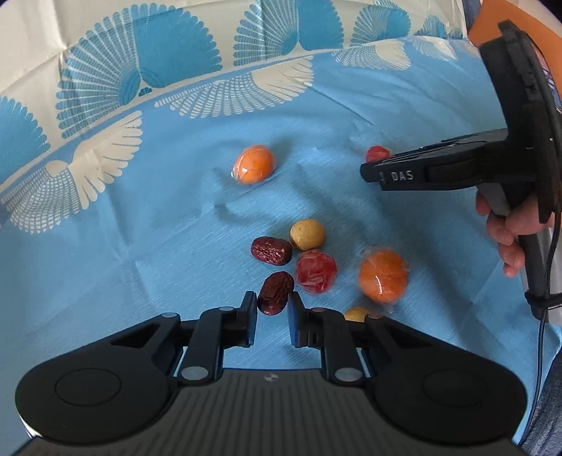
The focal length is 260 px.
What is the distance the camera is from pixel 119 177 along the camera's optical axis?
0.269 meters

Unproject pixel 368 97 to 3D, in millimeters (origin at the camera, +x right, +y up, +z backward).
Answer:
(141, 205, -335)

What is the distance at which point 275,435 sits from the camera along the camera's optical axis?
40 mm

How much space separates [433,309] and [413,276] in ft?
0.106

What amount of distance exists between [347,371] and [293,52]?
53.1 cm

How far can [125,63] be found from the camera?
275 mm

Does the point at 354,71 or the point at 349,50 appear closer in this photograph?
the point at 354,71

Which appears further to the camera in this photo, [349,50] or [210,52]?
[349,50]

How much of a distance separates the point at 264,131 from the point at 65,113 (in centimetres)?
29.9

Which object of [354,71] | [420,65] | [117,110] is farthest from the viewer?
[420,65]

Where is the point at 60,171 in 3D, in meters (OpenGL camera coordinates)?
(-0.313, 0.093, -0.280)

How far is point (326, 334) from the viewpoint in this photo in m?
0.084

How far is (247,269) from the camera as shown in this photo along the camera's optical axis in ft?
0.672

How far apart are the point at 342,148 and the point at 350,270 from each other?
0.477 ft

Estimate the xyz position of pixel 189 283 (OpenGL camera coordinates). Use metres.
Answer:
(-0.067, -0.039, -0.201)

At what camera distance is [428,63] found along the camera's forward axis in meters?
0.441

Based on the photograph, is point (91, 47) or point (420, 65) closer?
point (91, 47)

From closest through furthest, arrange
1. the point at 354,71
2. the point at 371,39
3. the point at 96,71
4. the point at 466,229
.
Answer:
1. the point at 466,229
2. the point at 96,71
3. the point at 354,71
4. the point at 371,39

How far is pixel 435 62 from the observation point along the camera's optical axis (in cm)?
45.3

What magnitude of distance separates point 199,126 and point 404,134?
264 mm

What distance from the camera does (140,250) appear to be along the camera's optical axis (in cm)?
21.8

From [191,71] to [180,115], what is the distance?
100 millimetres

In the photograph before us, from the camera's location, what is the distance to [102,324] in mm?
181
